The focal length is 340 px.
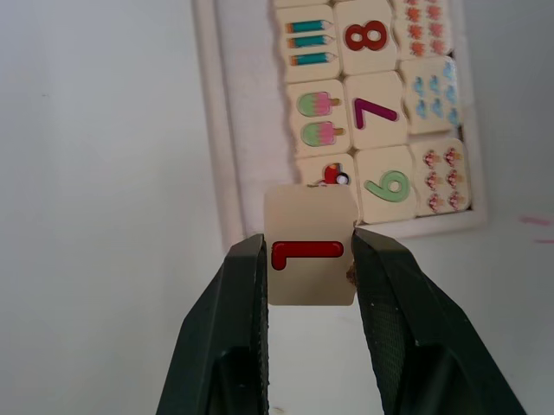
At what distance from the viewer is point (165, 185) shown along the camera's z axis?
0.161 metres

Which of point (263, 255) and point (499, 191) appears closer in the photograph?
point (263, 255)

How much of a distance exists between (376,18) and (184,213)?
13.0 centimetres

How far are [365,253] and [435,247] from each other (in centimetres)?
9.9

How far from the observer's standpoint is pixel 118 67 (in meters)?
0.159

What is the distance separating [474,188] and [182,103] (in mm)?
148

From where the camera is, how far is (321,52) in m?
0.160

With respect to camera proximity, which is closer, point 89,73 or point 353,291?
point 353,291

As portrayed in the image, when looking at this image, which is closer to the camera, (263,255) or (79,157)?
(263,255)

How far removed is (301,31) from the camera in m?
0.159

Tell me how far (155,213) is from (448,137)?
146mm

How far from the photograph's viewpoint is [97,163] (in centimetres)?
15.9

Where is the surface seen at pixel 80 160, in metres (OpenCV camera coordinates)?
(-0.092, -0.022, 0.159)

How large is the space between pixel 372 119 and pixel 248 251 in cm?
10.6

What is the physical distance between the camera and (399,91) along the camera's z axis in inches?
6.36

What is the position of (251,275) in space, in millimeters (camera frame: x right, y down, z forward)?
(-6, 15, 74)

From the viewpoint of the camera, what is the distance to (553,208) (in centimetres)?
17.1

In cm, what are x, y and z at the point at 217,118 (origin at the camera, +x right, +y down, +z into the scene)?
(-2.8, -4.1, 16.1)

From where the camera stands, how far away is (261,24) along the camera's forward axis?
0.160 metres

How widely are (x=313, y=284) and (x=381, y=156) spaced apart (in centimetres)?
8.8

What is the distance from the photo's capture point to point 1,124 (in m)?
0.157
